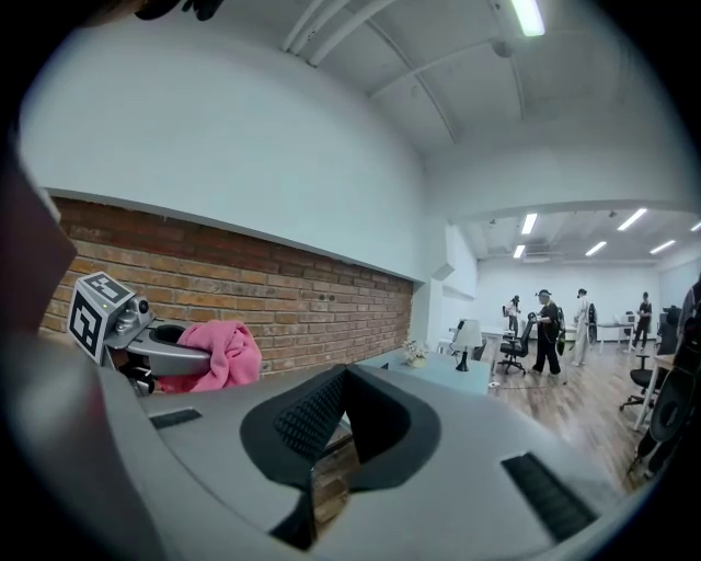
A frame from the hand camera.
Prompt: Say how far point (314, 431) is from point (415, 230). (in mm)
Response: approx. 1619 mm

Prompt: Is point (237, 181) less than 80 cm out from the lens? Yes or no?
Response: yes

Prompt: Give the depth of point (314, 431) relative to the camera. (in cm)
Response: approx. 7.0 cm

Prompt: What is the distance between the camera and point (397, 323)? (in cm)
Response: approx. 145.4 cm

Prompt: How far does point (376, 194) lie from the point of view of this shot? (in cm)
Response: approx. 104.5 cm

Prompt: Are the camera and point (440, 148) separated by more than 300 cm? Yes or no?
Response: no

